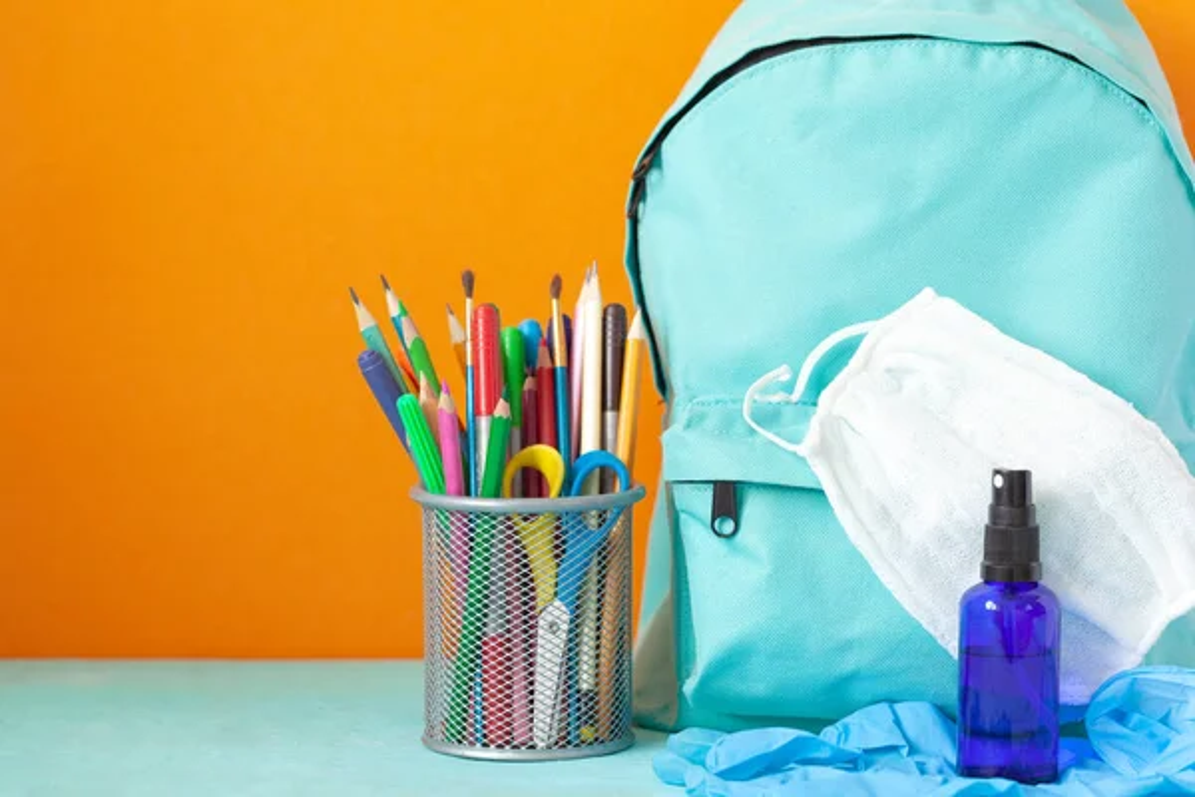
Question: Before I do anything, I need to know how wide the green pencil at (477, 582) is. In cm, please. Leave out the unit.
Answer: 0.8

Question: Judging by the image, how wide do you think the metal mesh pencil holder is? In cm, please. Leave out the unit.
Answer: 7.9

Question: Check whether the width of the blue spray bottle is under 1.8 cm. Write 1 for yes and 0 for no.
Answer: 0

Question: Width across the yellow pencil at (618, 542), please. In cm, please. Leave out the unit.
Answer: 0.8

